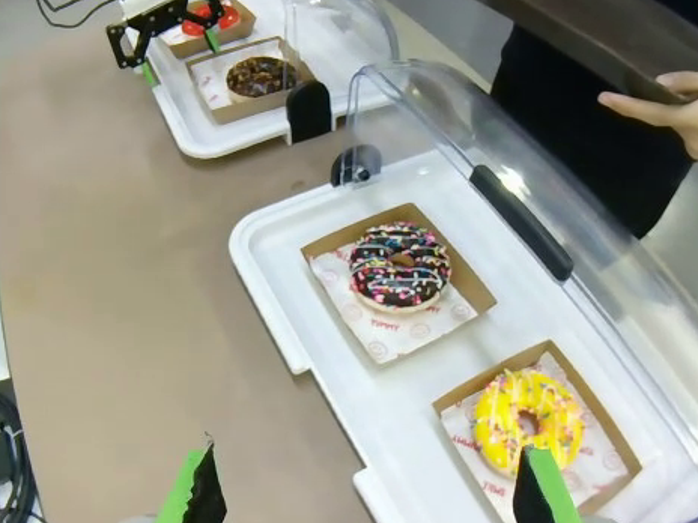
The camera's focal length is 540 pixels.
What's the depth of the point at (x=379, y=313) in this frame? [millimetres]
approximately 494mm
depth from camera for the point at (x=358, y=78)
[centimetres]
approximately 44.6cm
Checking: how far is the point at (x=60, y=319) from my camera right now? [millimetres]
approximately 495mm
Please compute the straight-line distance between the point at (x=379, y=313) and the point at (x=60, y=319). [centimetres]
approximately 31.9cm
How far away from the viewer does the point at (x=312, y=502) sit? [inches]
approximately 15.8in
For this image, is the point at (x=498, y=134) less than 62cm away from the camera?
yep
